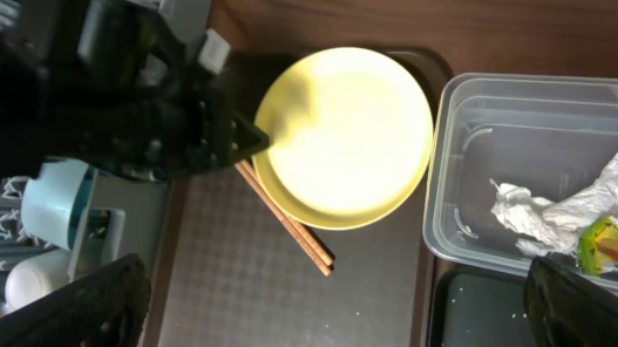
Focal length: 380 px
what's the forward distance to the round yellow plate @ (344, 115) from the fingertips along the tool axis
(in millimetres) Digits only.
310

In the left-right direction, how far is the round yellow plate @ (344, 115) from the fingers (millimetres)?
right by 11

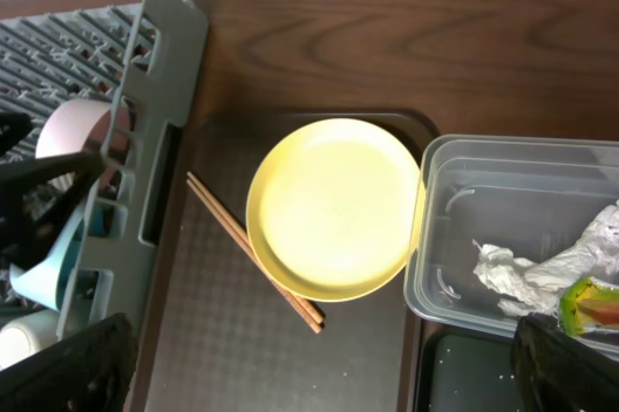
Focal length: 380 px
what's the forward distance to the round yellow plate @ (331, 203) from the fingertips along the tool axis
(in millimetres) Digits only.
295

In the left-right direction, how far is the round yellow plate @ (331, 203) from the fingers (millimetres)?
right by 11

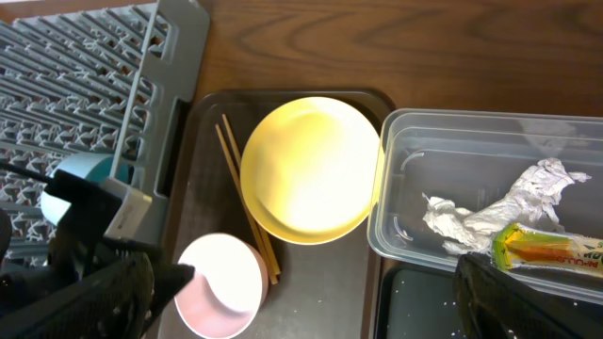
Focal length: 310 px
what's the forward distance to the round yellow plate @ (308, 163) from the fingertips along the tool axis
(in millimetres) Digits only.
295

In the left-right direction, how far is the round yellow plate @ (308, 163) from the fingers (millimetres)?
right by 11

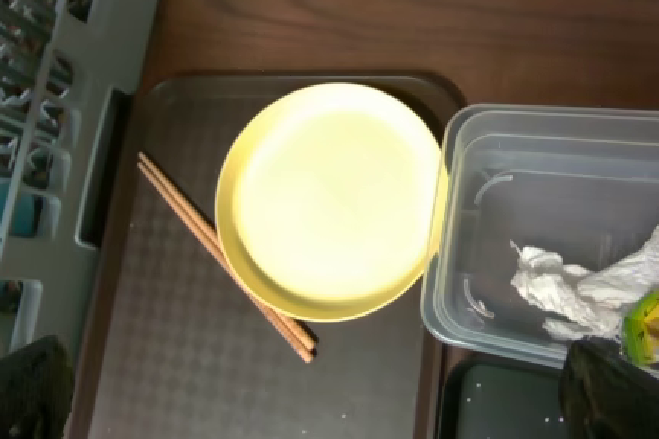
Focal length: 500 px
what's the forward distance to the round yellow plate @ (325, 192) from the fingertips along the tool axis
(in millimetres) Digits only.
295

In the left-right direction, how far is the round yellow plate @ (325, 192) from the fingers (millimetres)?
right by 11

